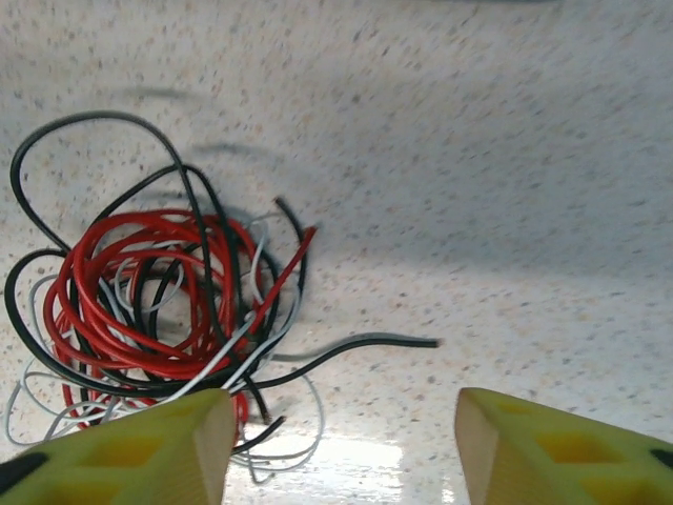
- How far does the camera sit from the point at x=481, y=194?
- 8.0 in
- Give the depth of the point at x=412, y=242 relative to the camera.
- 8.0 in
- distance from camera to the point at x=283, y=179?
- 8.1 in
- ok so the point at x=16, y=439 and the point at x=81, y=350, which one is further away from the camera in this shot
- the point at x=16, y=439
- How far into the scene is the point at x=625, y=392, counting from the camera?
- 7.9 in
- The point at x=16, y=439 and the point at x=625, y=392: distance?
- 12.0 in
- What's the as-the-crow-flies distance from the point at x=412, y=242 to the point at x=81, y=350?
- 6.0 in
